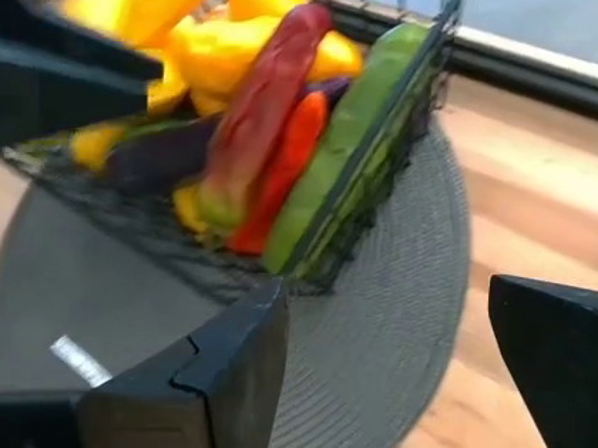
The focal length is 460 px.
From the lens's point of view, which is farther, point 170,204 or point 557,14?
point 557,14

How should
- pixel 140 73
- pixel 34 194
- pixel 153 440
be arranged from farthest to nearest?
pixel 34 194
pixel 140 73
pixel 153 440

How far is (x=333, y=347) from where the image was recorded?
292 mm

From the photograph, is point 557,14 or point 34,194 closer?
point 34,194

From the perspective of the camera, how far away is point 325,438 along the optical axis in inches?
10.81

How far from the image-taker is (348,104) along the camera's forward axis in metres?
0.24

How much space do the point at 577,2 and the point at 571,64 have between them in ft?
4.21

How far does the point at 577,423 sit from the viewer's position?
0.231 ft

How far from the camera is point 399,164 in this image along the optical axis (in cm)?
30.3

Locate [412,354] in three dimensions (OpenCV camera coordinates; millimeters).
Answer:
(69, 80, 276)

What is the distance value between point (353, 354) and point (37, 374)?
0.23m

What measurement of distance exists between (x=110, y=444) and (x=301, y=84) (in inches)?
8.60

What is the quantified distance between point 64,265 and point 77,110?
23.6cm

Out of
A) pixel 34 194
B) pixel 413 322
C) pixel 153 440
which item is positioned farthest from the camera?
pixel 34 194

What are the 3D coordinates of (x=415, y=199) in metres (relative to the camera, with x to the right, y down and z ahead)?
(0.080, -0.017, 0.310)

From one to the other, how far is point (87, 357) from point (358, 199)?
0.747 feet

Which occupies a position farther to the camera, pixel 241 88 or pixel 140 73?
pixel 241 88

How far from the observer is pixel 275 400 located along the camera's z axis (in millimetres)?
91

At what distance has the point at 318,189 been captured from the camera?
247mm

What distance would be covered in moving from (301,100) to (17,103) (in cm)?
12.5

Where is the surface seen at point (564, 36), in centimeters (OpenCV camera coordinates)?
(76.5, -54.3, 123.9)

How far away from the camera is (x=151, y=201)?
0.38 metres

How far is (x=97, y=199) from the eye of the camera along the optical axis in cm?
39.6
